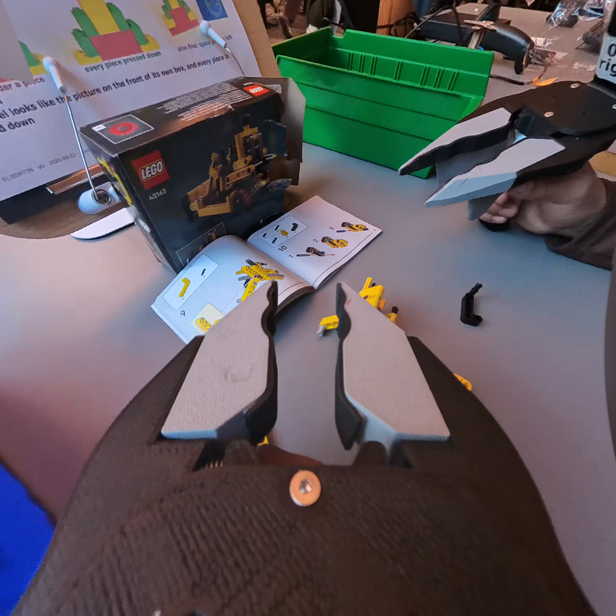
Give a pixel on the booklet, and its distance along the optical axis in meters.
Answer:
(267, 267), 0.235 meters

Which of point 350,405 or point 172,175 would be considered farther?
point 172,175

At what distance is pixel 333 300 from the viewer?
247 millimetres

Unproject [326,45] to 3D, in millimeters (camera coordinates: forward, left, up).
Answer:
(464, -33, 472)

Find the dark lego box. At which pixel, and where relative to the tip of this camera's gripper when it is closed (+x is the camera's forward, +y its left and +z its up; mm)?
(200, 166), offset (45, 82, 92)

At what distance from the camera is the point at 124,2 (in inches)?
8.20

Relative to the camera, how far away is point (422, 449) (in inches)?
2.37

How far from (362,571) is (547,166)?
0.887ft

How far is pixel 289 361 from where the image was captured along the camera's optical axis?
210 millimetres

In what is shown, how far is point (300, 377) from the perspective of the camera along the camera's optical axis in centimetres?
20.3

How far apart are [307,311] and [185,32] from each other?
11.26 inches

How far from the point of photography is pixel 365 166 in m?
0.387

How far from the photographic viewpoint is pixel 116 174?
0.166m

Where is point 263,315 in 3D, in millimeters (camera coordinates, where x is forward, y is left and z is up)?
(103, 18, -3)

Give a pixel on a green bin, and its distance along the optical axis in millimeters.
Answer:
(383,89), 313 millimeters

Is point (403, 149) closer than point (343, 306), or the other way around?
point (343, 306)

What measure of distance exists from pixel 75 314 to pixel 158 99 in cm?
20.8

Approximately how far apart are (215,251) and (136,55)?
0.174 metres

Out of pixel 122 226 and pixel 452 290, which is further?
pixel 122 226

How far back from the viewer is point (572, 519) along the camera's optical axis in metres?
0.157
